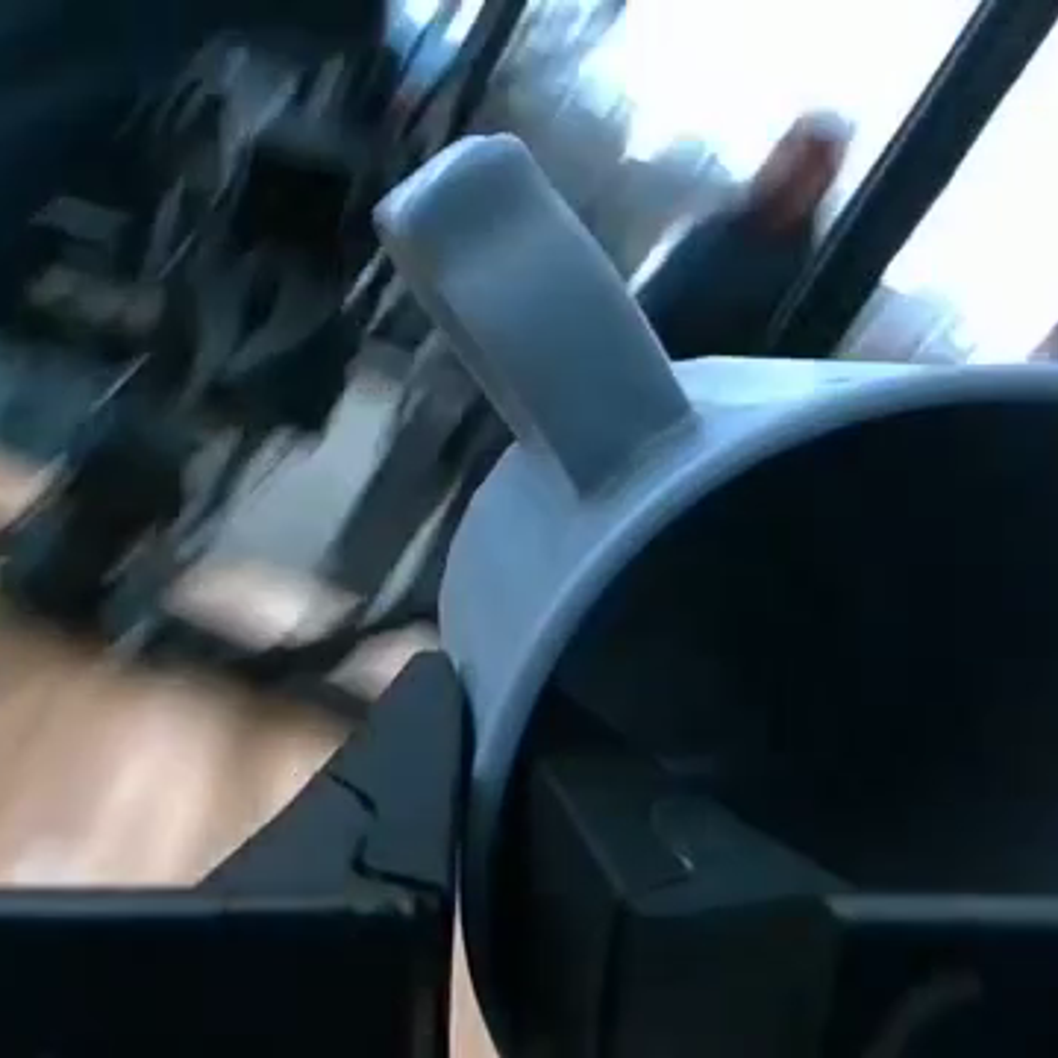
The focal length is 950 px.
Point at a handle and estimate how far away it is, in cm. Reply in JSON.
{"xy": [504, 265], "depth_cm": 9.0}
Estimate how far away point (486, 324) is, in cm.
9.0
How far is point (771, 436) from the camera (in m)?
0.077
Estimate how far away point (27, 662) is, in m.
0.641
